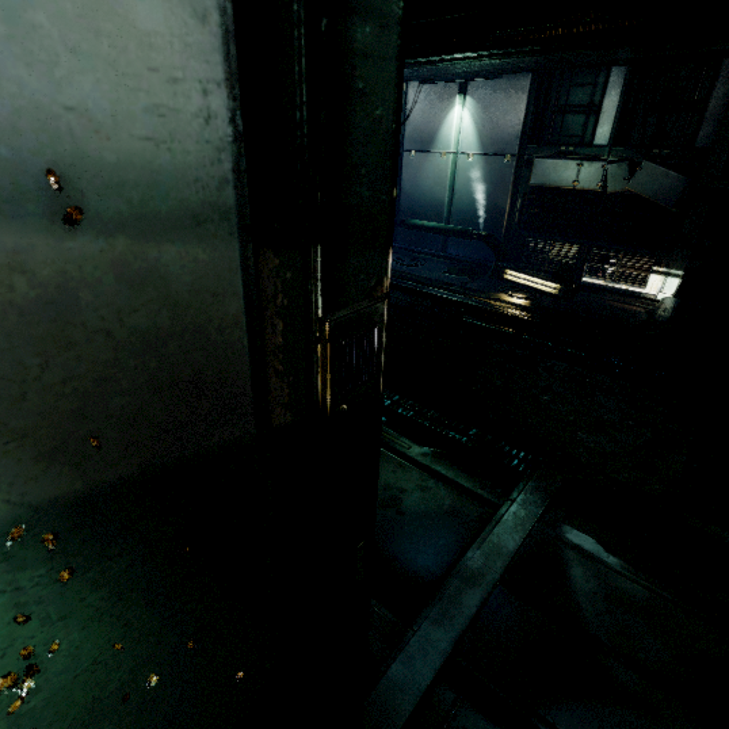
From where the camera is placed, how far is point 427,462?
4.62m

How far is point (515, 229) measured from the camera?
1117 centimetres

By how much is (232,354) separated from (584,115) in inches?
442

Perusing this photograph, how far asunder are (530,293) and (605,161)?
3216mm

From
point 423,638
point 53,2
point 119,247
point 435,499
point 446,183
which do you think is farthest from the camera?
point 446,183

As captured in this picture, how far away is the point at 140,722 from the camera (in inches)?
42.4

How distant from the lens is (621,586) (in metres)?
3.41

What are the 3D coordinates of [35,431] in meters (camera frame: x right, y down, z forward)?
(-0.52, 0.10, 0.66)

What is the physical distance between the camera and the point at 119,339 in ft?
2.35

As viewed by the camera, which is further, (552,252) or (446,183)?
(446,183)

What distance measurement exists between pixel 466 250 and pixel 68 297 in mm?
12452

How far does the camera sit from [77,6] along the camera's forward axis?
1.73 feet

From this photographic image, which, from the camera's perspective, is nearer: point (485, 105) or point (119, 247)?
point (119, 247)

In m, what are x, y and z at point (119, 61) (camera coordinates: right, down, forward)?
(-0.35, -0.43, 0.58)

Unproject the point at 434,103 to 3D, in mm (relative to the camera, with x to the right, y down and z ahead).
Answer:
(1838, -6918, 11316)

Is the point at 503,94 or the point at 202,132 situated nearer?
the point at 202,132

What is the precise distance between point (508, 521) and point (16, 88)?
4166 millimetres

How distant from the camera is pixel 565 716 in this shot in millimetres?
2650

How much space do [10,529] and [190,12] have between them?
2.82 ft

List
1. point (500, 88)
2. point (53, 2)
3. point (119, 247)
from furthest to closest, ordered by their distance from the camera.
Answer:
1. point (500, 88)
2. point (119, 247)
3. point (53, 2)

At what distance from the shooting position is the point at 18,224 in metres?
0.56

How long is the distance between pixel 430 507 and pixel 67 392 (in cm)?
385

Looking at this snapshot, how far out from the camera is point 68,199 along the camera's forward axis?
591 millimetres
